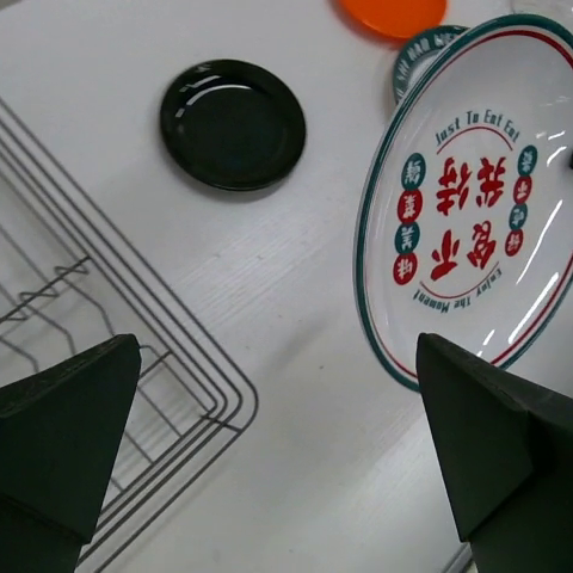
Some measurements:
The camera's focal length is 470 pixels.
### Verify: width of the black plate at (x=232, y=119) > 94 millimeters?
Yes.

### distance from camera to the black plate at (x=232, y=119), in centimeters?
48.4

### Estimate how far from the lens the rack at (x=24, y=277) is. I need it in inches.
16.1

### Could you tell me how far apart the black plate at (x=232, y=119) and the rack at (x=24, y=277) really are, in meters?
0.252

